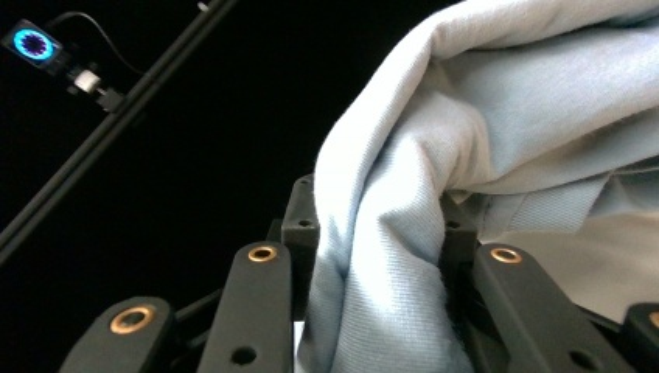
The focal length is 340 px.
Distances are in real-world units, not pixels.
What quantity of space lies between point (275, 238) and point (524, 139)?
74 mm

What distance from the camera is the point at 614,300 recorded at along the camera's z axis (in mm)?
163

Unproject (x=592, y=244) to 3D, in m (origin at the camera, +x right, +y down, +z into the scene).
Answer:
(0.146, 0.032, 0.185)

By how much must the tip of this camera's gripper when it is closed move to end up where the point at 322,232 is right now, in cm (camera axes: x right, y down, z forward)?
(-1.0, 0.4, -3.3)

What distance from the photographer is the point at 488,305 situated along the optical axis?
0.064 m

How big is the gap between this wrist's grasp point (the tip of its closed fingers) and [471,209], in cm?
5.1

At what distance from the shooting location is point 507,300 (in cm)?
5.8

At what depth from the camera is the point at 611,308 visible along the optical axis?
161 millimetres

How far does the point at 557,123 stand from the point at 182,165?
33.25 inches

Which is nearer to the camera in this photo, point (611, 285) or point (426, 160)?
point (426, 160)

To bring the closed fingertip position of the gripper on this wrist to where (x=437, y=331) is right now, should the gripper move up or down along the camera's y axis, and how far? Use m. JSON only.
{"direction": "down", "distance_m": 0.022}

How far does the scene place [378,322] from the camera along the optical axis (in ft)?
0.216

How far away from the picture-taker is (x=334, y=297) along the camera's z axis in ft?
0.243

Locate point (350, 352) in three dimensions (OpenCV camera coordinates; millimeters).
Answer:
(4, 34, 68)

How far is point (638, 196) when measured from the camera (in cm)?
12.2

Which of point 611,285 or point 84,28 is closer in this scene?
point 611,285

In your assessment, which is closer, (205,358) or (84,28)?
(205,358)

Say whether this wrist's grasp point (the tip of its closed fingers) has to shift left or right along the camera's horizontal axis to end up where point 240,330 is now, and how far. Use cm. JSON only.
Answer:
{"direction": "left", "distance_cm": 2.2}

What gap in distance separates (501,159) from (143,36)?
0.869 meters

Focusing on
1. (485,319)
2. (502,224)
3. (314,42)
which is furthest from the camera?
(314,42)

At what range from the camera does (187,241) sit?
0.871 meters

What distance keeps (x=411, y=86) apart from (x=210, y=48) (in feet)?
2.704

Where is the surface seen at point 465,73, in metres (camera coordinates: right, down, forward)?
(0.040, -0.033, 0.098)

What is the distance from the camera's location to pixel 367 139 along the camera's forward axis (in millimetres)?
79

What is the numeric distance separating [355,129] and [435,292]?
0.136 ft

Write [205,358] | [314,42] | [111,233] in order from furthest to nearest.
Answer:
1. [314,42]
2. [111,233]
3. [205,358]

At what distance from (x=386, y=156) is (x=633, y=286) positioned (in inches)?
6.47
